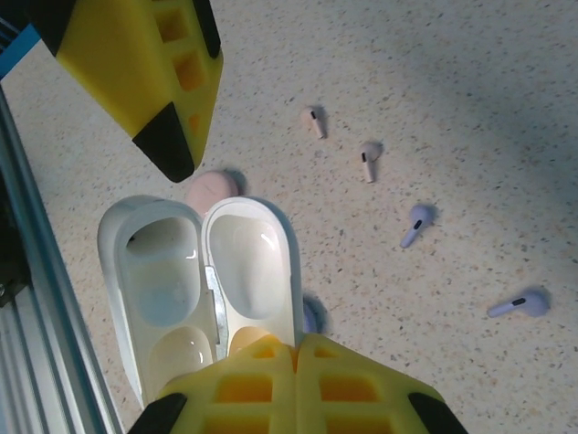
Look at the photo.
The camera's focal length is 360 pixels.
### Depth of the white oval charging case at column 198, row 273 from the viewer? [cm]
about 9.0 centimeters

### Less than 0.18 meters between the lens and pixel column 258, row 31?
no

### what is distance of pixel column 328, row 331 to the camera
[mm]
about 265 millimeters

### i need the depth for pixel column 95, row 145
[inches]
about 16.4 inches

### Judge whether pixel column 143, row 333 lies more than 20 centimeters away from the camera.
no

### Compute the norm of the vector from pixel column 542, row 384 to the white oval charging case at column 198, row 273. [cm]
about 23.0 centimeters

